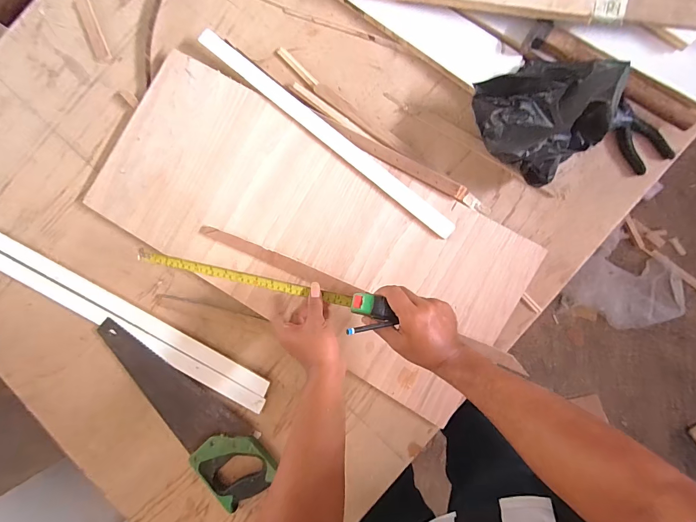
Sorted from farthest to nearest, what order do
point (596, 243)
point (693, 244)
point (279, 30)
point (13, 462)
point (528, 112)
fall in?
point (693, 244) > point (13, 462) > point (279, 30) > point (596, 243) > point (528, 112)

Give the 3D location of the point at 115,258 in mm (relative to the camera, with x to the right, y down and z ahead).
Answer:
(-464, -6, 699)

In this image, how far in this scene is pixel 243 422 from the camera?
0.632 meters

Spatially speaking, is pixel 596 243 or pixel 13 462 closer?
pixel 596 243

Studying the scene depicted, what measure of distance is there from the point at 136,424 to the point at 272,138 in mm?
581

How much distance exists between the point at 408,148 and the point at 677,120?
0.447m

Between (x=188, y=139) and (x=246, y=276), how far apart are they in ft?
1.056

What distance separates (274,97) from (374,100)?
19.1cm

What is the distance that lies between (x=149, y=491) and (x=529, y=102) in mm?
932

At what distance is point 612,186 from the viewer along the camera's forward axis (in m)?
0.611

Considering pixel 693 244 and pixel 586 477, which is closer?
pixel 586 477

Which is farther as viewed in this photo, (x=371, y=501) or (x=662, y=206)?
(x=662, y=206)

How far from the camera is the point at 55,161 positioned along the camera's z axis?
0.739 m

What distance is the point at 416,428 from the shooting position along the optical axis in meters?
0.607

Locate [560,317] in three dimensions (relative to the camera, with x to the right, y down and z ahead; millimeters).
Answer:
(799, 211, 1314)

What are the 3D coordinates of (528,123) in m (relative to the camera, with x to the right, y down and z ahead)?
(0.285, -0.218, 0.554)

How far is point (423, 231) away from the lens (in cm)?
61.9

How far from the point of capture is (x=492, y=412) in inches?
16.14

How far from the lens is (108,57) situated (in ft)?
2.426

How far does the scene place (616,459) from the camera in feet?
1.098

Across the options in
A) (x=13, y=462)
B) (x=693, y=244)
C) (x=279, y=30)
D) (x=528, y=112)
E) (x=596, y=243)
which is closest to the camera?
(x=528, y=112)

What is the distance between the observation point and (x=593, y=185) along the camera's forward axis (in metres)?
0.617

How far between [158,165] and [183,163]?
0.054 m
